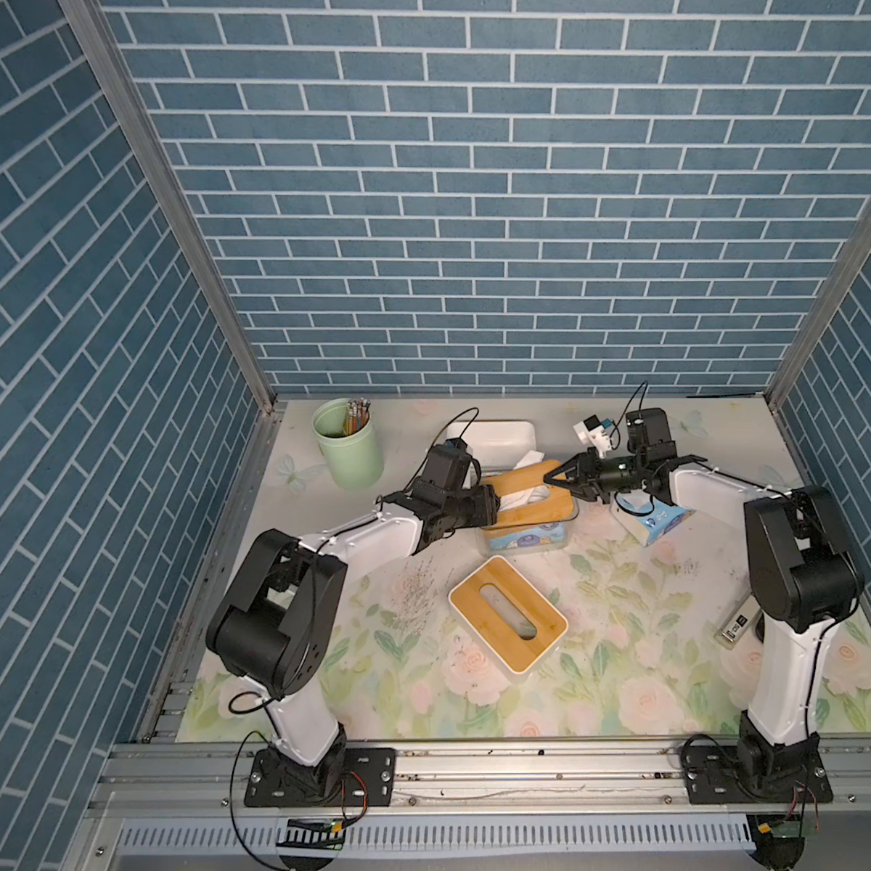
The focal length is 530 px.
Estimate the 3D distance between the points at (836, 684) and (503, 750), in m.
0.530
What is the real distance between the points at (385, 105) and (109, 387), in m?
0.581
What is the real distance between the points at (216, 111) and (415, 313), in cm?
44.9
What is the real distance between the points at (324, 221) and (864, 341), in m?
1.001
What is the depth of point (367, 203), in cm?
92.1
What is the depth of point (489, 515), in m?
0.844
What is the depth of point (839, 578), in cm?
54.6
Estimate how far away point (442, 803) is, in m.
0.733
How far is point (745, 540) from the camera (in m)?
0.583
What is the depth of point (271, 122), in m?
0.822
